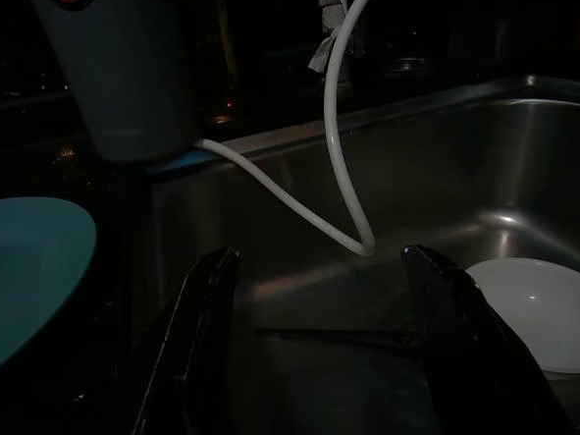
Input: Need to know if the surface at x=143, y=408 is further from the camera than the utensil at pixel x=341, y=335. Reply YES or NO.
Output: NO
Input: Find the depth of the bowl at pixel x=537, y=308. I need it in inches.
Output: About 17.4 inches from the camera.
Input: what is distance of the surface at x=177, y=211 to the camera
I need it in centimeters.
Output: Roughly 40.0 centimeters from the viewpoint.
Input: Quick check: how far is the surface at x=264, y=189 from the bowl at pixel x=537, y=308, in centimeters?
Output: About 33.2 centimeters, straight-line.
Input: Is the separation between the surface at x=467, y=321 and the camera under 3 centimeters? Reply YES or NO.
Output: NO
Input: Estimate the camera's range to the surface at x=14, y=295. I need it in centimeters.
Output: It's about 22.5 centimeters away.
